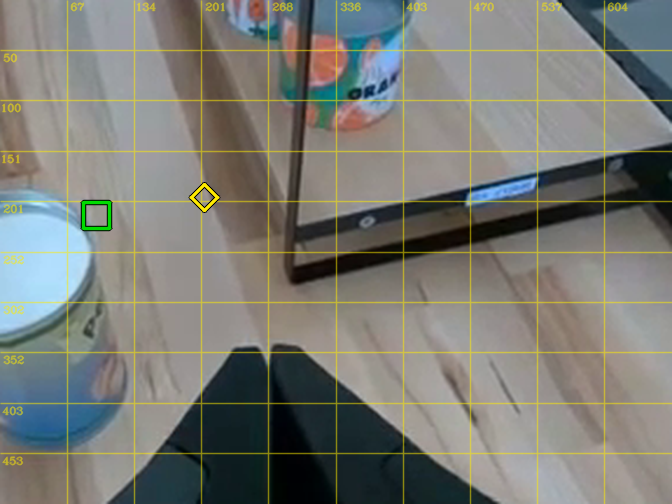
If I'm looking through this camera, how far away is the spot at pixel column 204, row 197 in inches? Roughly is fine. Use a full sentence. The spot at pixel column 204, row 197 is at a depth of 17 in.
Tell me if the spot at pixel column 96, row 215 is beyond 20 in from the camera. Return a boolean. False
